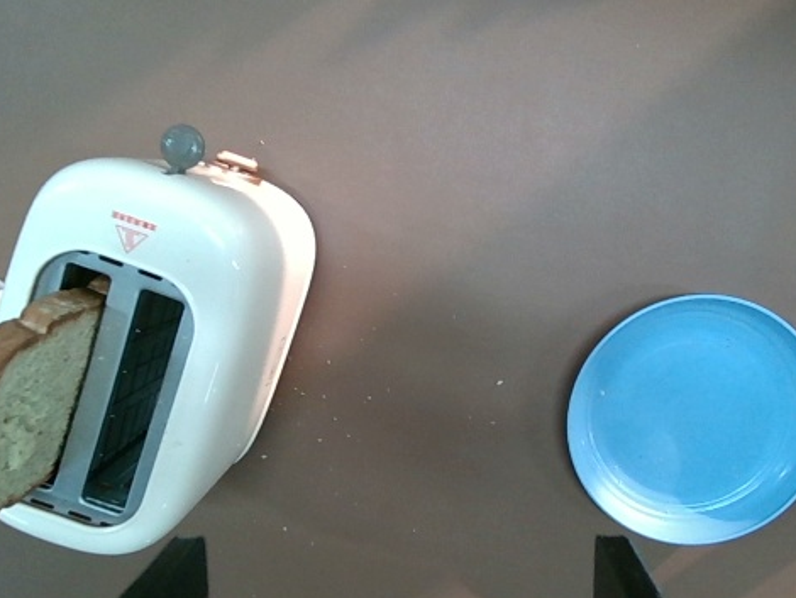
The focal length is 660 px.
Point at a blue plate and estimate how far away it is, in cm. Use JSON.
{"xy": [700, 412], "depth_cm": 51.9}
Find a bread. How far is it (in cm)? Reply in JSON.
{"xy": [11, 397], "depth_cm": 30.1}
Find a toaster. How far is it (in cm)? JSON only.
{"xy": [204, 248], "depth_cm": 34.2}
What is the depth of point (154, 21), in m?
0.482
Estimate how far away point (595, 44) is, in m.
0.481
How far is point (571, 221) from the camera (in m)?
0.502
